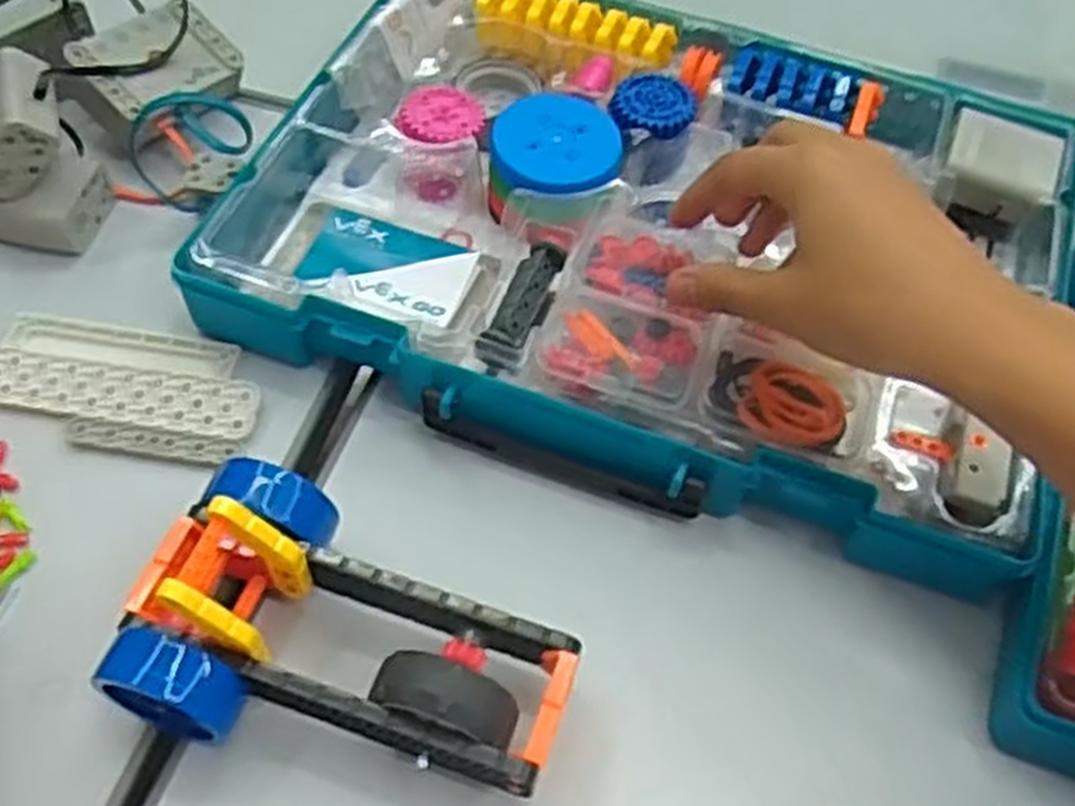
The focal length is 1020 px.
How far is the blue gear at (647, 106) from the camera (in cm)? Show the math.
Endpoints: (607, 106), (698, 106)
Real size ≈ 4.4 cm
Apparent size = 698 - 607 = 91 px
Depth = focal length · real size / apparent size = 1020 · 4.4 / 91 = 49.3 cm
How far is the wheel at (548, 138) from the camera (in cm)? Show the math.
Endpoints: (489, 144), (623, 144)
Real size ≈ 6.3 cm
Apparent size = 623 - 489 = 134 px
Depth = focal length · real size / apparent size = 1020 · 6.3 / 134 = 48.0 cm
